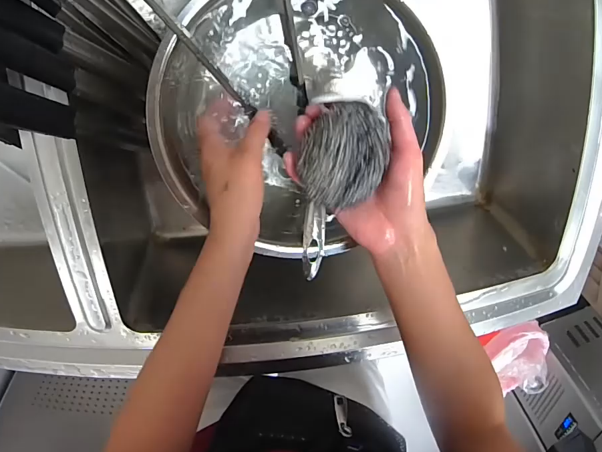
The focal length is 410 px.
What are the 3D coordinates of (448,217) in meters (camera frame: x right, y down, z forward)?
(0.230, -0.008, 0.610)

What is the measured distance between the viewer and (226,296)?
1.052 ft

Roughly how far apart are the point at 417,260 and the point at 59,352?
0.375 metres

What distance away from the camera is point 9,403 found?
0.829 metres

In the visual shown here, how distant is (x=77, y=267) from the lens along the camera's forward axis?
0.327m

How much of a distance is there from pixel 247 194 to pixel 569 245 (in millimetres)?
402

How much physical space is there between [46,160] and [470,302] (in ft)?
1.476

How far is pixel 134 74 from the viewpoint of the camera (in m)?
0.331

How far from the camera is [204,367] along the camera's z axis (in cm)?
31.1

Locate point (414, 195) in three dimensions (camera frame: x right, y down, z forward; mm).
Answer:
(87, -21, 305)

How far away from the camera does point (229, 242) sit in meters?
0.316

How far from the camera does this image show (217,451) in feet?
1.087

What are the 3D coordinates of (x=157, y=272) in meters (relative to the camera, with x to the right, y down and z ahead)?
(-0.176, 0.061, 0.489)

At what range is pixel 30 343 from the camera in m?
0.368

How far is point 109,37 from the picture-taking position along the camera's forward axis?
10.95 inches
